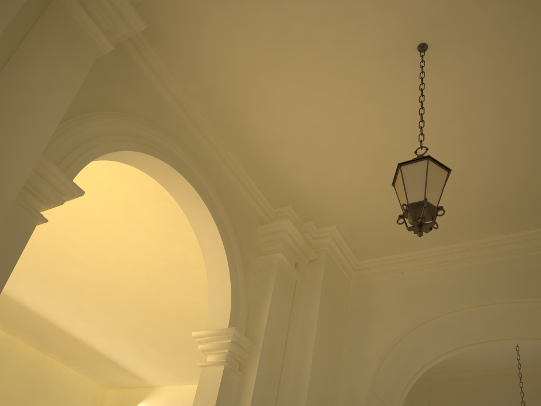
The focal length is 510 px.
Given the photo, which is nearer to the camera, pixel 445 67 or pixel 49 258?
pixel 445 67

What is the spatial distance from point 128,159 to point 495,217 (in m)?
5.08

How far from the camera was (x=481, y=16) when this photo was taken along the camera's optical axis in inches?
211

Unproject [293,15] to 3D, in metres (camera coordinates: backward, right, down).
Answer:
(-5.68, 0.24, -1.92)

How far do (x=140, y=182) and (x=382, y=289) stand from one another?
4.28 m

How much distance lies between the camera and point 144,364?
1419 cm

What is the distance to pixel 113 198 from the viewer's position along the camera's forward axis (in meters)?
8.61

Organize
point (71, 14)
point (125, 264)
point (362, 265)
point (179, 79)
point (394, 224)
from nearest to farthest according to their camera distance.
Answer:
point (71, 14) → point (179, 79) → point (394, 224) → point (362, 265) → point (125, 264)

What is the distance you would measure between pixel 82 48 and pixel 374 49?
2979mm

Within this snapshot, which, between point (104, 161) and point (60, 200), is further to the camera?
point (104, 161)

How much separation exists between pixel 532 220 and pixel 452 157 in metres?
1.70

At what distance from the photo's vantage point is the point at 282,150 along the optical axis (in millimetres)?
7058

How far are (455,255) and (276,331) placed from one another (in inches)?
123

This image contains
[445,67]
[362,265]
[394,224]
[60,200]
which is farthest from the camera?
[362,265]

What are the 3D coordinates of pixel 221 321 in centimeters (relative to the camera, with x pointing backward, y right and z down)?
(-640, -63, 153)

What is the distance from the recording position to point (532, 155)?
6448mm

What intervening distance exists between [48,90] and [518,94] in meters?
4.84

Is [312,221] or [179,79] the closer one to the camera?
[179,79]

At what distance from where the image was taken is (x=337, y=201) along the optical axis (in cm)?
762

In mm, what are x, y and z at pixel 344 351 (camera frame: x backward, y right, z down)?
(-7773, 1182, 2341)

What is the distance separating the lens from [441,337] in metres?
7.90

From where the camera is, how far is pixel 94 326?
12714mm

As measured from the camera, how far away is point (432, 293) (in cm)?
771
